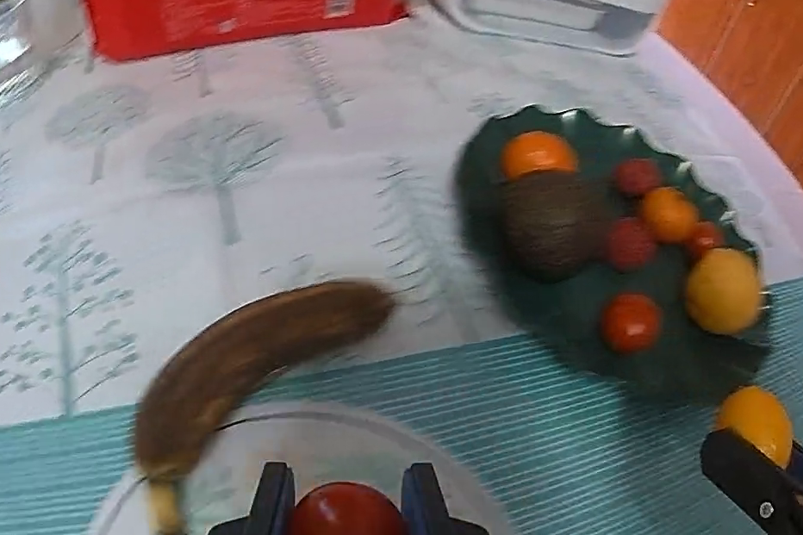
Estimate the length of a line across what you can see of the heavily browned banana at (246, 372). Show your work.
True span ~ 12.2 cm
Opposite edges: (146, 477), (334, 281)
Span in the image = sqrt((334 - 146)**2 + (477 - 281)**2) = 272 px
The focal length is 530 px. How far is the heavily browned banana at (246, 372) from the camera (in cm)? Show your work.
Distance = focal length * true span / span in the image = 530 * 12.2 / 272 = 23.8 cm
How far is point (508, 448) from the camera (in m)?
0.242
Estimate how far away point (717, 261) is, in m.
0.257
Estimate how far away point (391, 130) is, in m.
0.350
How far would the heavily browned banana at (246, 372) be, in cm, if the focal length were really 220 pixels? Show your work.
Distance = focal length * true span / span in the image = 220 * 12.2 / 272 = 9.9 cm
